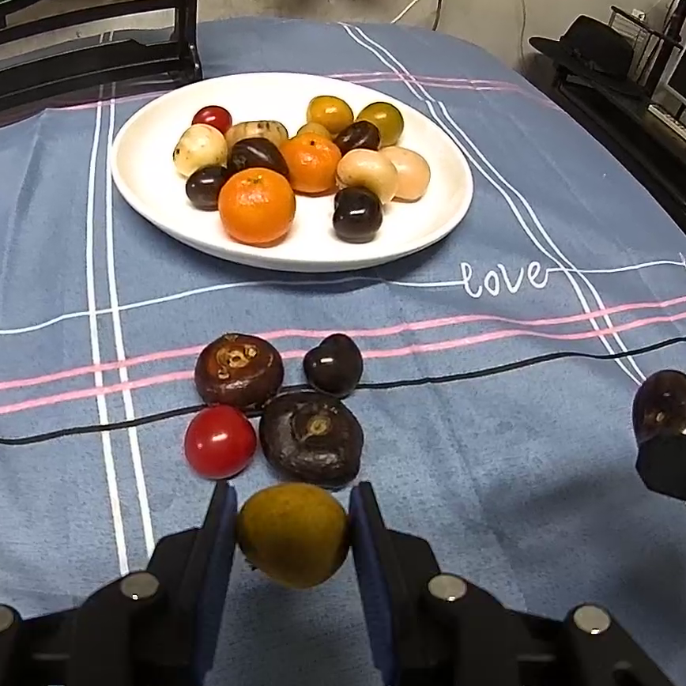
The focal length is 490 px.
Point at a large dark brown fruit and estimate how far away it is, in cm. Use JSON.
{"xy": [311, 437], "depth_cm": 20.8}
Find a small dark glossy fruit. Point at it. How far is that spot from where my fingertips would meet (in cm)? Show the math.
Where the fingertips would meet: pixel (289, 497), depth ≈ 13.1 cm
Small dark glossy fruit: pixel (331, 364), depth ≈ 23.1 cm
Forward = object depth − fingertip depth = 23.1 − 13.1 = 10.0 cm
Right of the fingertips ≈ 2.0 cm
Down from the fingertips ≈ -3.8 cm
Straight-line distance = √(forward² + right² + down²) = √(10.0² + 2.0² + (-3.8)²) = 10.9 cm
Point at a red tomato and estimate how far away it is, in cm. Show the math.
Position in the image: (220, 441)
Edge pixels: (195, 414), (241, 471)
Span in pixels = √((241 − 195)² + (471 − 414)²) = 73 px
Real span ≈ 3.2 cm
Depth = focal length × real span / span in pixels = 490 × 3.2 / 73 = 21.5 cm
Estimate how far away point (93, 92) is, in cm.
41.1
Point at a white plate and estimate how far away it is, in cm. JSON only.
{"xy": [165, 186], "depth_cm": 31.3}
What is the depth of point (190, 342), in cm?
25.3
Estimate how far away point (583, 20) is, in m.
0.81
